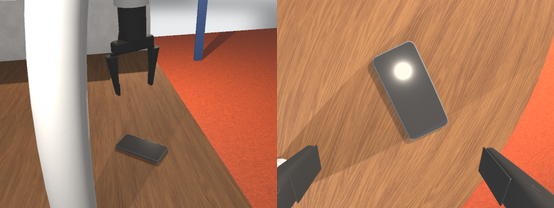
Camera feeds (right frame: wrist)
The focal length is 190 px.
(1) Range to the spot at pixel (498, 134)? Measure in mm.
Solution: 328 millimetres
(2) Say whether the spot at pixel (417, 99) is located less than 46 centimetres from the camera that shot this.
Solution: Yes
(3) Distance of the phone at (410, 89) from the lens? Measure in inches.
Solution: 11.4 inches
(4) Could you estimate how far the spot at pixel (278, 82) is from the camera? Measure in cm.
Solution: 27.4 centimetres
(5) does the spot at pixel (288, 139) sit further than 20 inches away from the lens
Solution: No
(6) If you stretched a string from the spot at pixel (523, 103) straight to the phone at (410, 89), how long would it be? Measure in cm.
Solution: 21.8 centimetres
